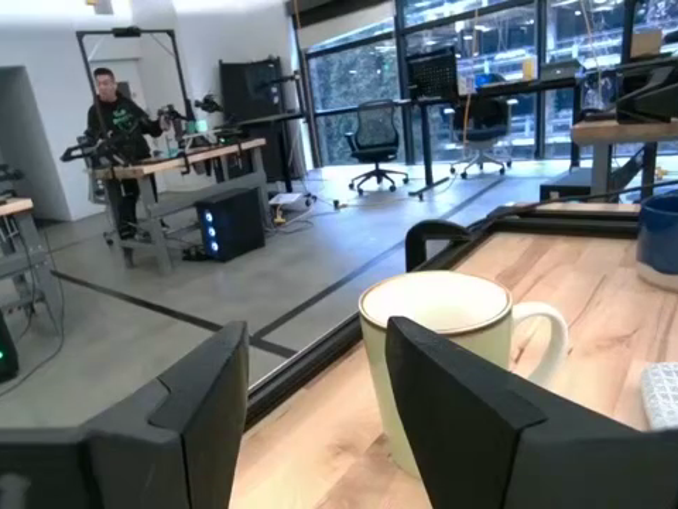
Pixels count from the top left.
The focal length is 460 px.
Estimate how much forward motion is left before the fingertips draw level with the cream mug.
16.0 cm
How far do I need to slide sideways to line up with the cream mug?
Right 10.2 cm
